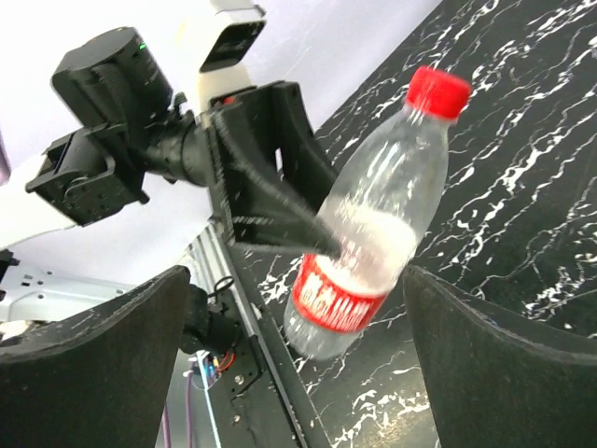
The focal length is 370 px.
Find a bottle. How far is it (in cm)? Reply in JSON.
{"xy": [380, 205], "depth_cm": 22.2}
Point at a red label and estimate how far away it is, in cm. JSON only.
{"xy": [340, 310], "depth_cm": 25.5}
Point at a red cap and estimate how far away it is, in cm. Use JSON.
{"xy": [440, 93], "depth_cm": 18.7}
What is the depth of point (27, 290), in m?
0.436
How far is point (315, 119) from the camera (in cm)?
77.7
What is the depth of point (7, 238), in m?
0.341
